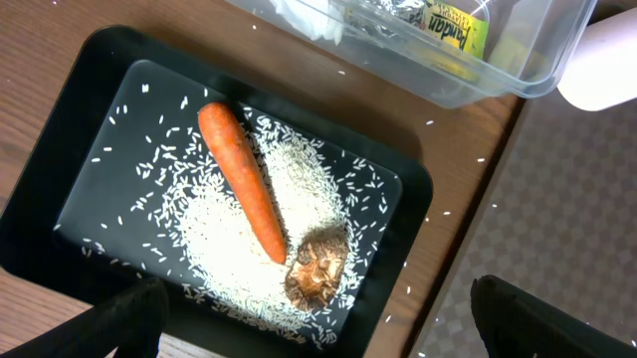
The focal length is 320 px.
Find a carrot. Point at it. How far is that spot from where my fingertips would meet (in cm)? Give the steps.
Where the fingertips would meet: pixel (316, 294), depth: about 9.5 cm
Carrot: pixel (220, 127), depth: about 23.8 cm
Ahead = object depth - fingertip depth = 23.8 - 9.5 = 14.3 cm
Right of the fingertips: about -7.3 cm
Down from the fingertips: about -7.2 cm
Total distance = sqrt(ahead^2 + right^2 + down^2) = sqrt(14.3^2 + (-7.3)^2 + (-7.2)^2) = 17.6 cm
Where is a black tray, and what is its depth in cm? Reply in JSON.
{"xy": [38, 259], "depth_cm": 23.8}
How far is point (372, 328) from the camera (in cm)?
25.0
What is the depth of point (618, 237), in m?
0.299
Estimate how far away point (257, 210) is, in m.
0.249
